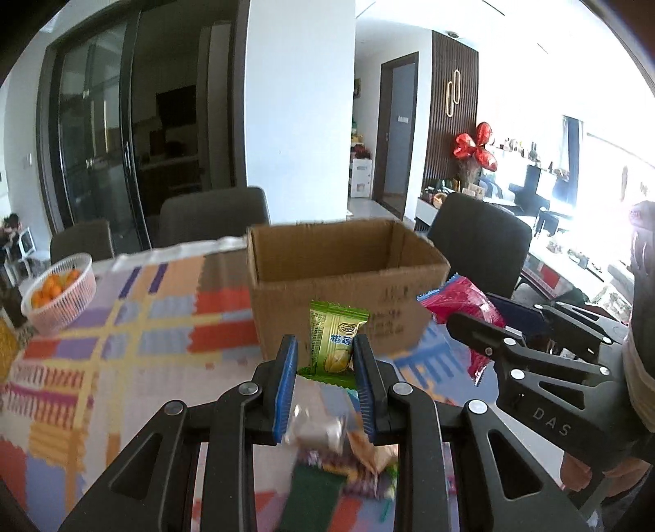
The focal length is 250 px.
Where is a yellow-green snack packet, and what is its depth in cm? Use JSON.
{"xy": [335, 324], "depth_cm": 12.1}
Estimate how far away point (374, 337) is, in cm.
31.1
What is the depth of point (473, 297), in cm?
14.8
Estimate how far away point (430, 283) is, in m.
0.279
